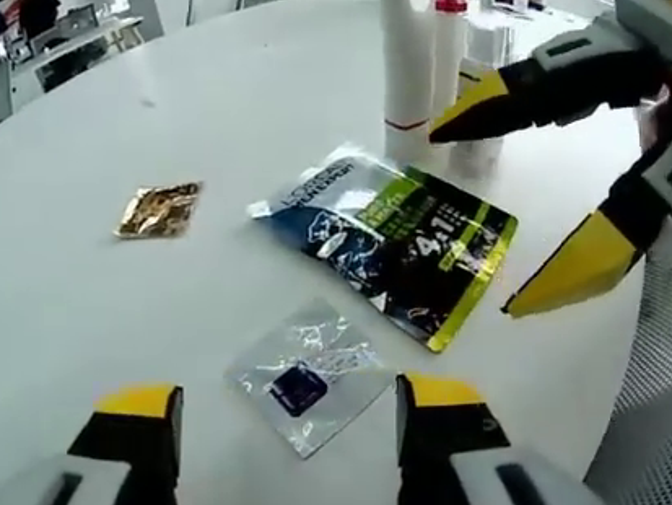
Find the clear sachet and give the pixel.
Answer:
(311, 375)

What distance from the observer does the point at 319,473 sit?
13.5 cm

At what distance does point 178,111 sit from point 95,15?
3735mm

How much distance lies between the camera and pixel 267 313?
19.1 cm

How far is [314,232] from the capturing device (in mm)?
225

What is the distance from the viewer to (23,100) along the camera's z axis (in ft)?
4.055

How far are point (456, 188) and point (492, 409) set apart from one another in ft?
0.520

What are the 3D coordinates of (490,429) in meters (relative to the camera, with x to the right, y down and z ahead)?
(0.044, 0.048, 0.079)

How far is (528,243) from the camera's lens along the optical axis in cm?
21.5

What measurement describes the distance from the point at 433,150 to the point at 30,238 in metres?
0.393

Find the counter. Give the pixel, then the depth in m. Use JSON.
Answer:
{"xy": [48, 305], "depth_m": 0.190}

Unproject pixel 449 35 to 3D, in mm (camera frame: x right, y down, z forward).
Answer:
(96, -164, 219)

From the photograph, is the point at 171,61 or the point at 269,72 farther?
the point at 171,61

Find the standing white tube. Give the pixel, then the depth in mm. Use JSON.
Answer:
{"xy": [409, 30], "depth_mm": 193}

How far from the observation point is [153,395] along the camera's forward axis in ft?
0.290

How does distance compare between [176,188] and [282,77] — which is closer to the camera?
[176,188]

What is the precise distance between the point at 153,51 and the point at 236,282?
786 millimetres

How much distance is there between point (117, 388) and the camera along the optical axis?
0.156 m

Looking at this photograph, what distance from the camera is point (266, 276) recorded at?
208 millimetres

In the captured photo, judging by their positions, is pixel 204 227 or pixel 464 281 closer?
pixel 464 281
